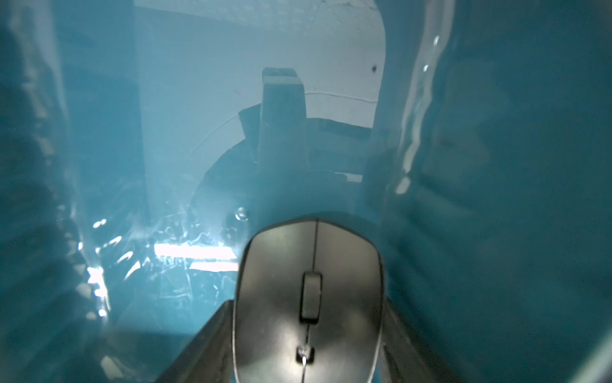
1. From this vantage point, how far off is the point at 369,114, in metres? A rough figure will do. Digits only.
0.09
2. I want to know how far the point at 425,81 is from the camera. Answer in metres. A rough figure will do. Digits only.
0.08
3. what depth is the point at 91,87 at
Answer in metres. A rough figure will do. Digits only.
0.07
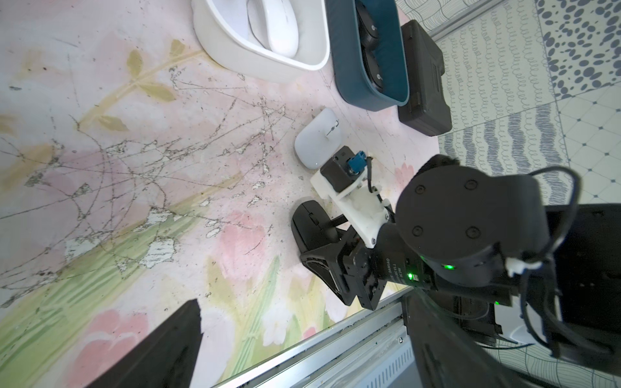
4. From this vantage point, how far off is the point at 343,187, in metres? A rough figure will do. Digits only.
0.21
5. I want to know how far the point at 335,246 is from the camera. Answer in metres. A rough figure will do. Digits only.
0.24
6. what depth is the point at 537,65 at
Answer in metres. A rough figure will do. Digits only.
0.59
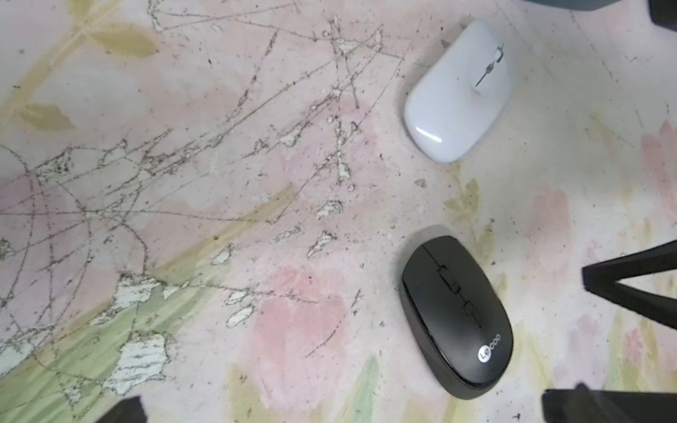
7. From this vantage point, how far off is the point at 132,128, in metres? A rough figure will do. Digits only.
0.22
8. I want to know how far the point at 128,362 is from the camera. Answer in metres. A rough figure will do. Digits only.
0.21
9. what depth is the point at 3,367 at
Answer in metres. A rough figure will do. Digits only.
0.19
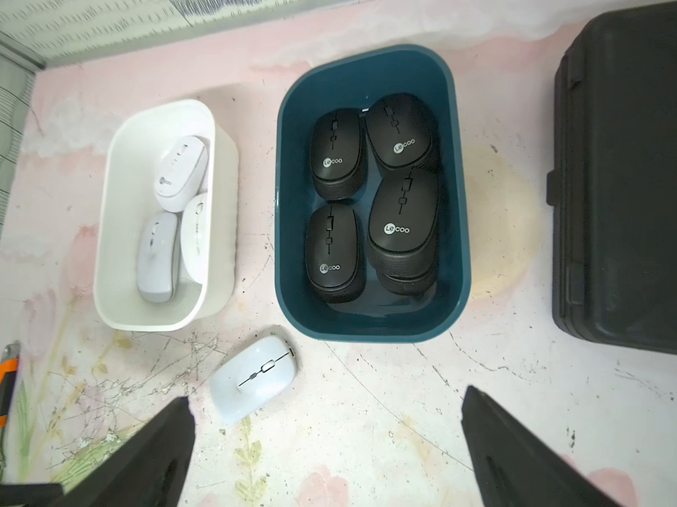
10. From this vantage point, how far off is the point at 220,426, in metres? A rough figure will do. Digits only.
0.33
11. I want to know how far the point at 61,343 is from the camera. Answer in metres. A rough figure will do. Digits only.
0.41
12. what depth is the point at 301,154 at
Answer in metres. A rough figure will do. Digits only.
0.31
